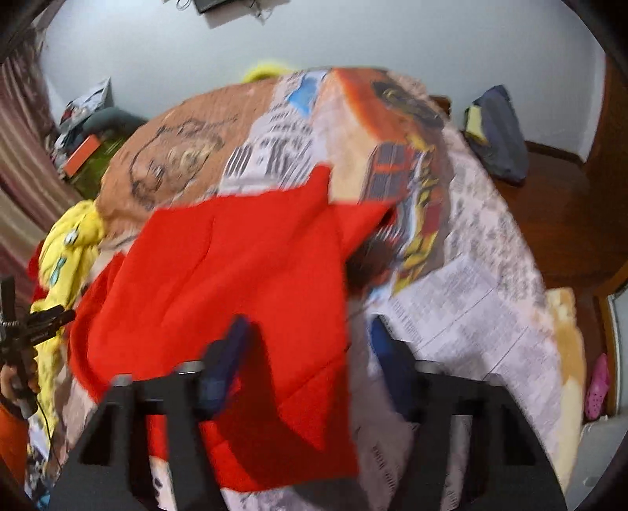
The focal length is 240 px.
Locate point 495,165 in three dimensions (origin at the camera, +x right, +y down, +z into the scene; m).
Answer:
(0.876, -0.436, 0.803)

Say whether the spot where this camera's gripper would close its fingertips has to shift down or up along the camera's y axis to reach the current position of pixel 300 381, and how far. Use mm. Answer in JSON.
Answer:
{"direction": "down", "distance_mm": 26}

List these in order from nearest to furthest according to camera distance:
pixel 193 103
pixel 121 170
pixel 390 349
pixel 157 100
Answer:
1. pixel 390 349
2. pixel 121 170
3. pixel 193 103
4. pixel 157 100

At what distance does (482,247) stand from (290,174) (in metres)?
0.233

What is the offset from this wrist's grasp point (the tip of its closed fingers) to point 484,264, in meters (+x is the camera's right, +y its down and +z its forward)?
(0.159, -0.032, 0.046)

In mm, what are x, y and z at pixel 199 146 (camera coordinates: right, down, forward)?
(-212, -224, 406)

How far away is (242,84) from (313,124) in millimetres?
328

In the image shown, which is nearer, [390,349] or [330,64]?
[390,349]

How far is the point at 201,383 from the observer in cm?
6.8

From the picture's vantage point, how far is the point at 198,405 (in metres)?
0.061

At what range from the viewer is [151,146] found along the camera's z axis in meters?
0.396

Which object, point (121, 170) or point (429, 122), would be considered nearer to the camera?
point (429, 122)

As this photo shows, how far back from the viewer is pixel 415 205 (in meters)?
0.242

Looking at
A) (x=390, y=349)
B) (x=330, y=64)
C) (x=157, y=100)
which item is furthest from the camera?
(x=157, y=100)

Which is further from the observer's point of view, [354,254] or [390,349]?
[354,254]

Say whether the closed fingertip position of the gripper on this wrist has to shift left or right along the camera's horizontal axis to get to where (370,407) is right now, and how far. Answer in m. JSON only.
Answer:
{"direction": "right", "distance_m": 0.039}

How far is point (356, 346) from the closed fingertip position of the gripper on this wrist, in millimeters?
45

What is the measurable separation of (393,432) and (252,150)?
1.116 feet

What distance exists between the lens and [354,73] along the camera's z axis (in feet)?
1.254

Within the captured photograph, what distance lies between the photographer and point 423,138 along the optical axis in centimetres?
30.2

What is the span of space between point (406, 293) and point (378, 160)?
0.199 metres

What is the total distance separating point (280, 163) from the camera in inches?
11.32

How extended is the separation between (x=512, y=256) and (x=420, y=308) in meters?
0.121

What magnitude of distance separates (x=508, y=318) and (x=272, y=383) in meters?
0.177

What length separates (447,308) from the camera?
15.2 centimetres

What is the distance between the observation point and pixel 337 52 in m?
0.808

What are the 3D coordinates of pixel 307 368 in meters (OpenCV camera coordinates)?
(0.000, 0.056, 0.115)
